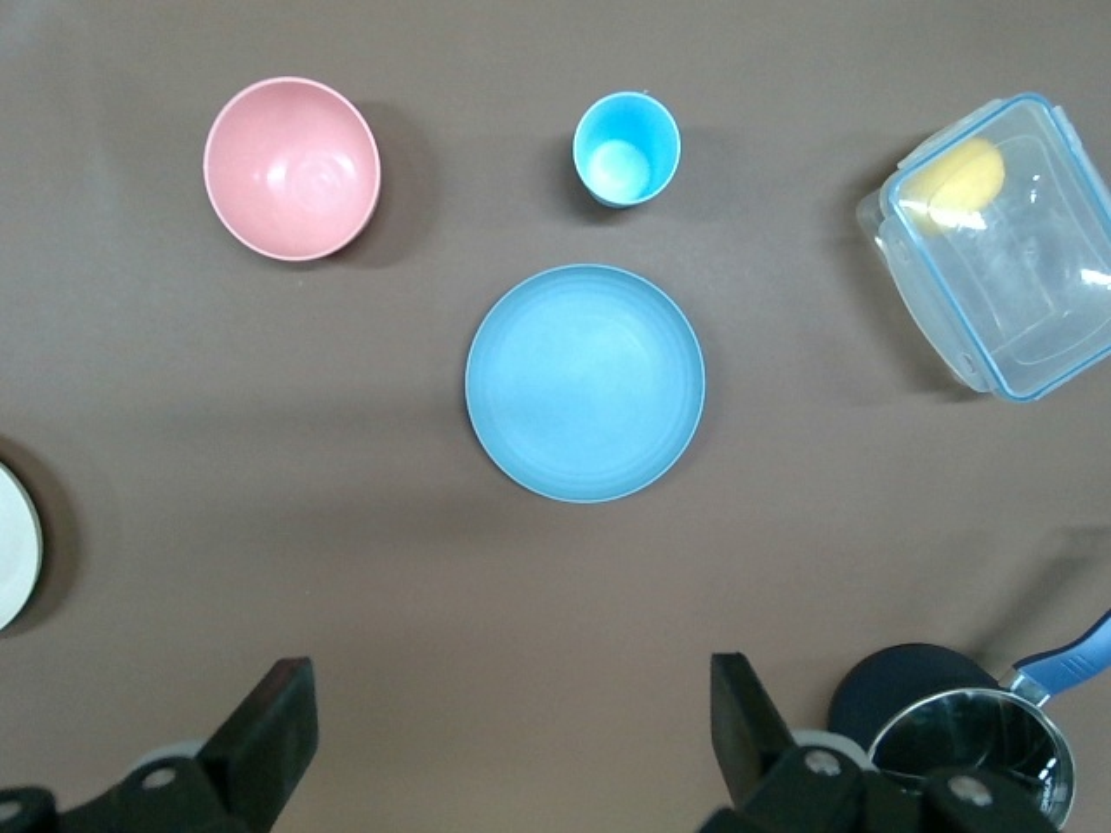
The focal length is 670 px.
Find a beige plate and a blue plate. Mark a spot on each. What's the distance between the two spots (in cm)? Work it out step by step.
Beige plate: at (11, 547), depth ≈ 58.0 cm
Blue plate: at (587, 382), depth ≈ 58.2 cm
Gap across the image ≈ 52.2 cm
Depth gap = 58.2 - 58.0 = 0.2 cm
Straight-line distance = √(gap across the image² + depth gap²) = √(52.2² + 0.2²) = 52.2 cm
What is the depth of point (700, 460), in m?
0.59
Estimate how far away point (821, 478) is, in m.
0.59
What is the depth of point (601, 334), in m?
0.58
